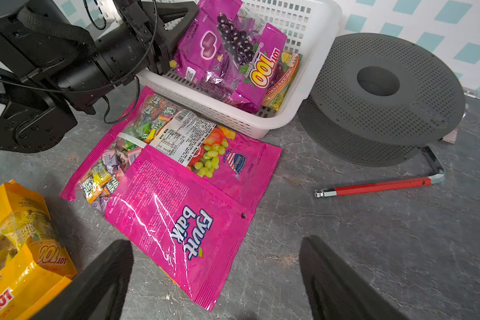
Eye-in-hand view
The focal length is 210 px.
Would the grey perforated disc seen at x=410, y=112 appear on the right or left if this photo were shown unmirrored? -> right
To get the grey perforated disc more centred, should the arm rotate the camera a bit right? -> yes
